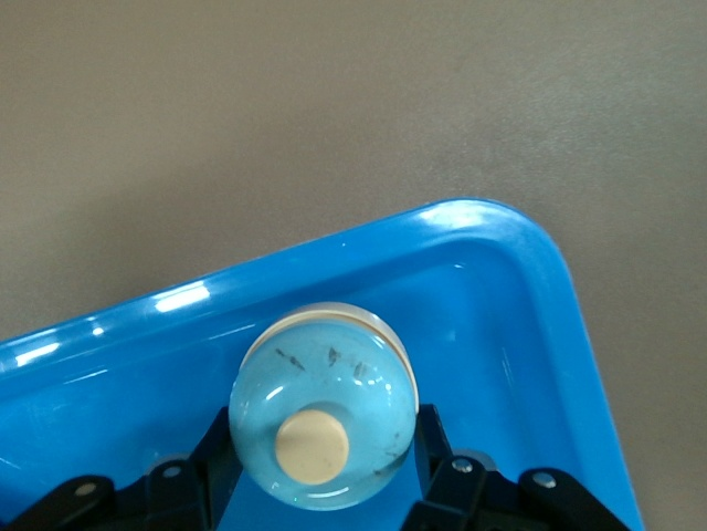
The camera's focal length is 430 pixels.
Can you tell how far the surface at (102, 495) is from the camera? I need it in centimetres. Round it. 10 cm
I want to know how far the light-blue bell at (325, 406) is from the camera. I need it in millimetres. 114 mm
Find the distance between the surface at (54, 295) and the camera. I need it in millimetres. 190 mm
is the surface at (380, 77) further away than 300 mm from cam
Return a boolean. False
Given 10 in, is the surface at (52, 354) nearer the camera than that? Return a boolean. True
